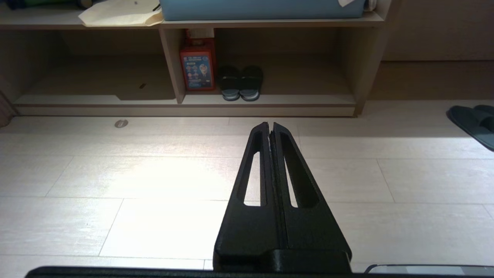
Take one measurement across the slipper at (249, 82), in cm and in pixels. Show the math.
Real size: about 9.4 cm
Endpoints: (241, 82), (261, 84)
Size in the image = sqrt((261 - 241)^2 + (84 - 82)^2) = 20 px
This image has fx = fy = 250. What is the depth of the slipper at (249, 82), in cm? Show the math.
Distance = focal length * real size / size in the image = 250 * 9.4 / 20 = 117.5 cm
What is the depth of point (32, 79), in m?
1.274
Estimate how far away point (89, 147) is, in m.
1.050
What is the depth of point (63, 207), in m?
0.848
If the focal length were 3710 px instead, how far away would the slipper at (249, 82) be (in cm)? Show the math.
Distance = focal length * real size / size in the image = 3710 * 9.4 / 20 = 1743.7 cm
